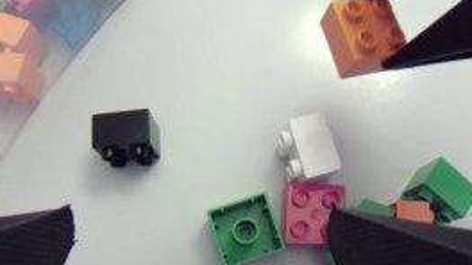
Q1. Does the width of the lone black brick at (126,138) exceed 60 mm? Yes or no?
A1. No.

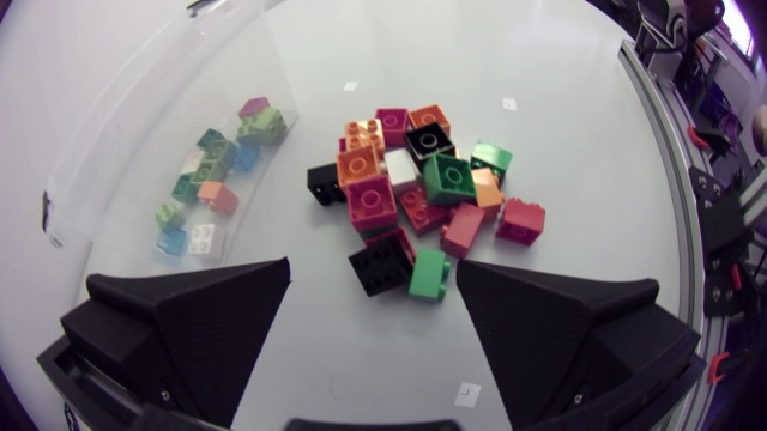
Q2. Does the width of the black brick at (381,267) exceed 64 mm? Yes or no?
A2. No.

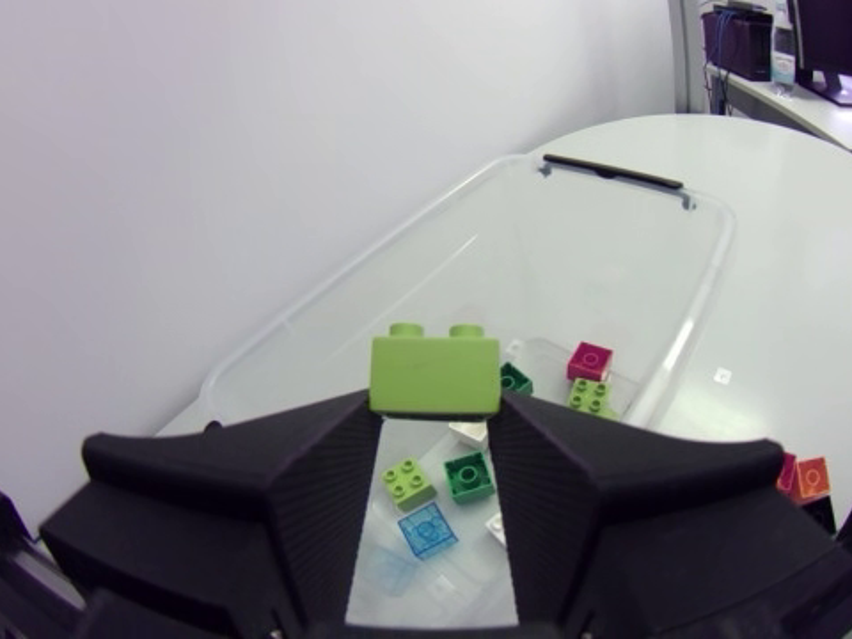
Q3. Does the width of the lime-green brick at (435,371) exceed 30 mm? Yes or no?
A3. No.

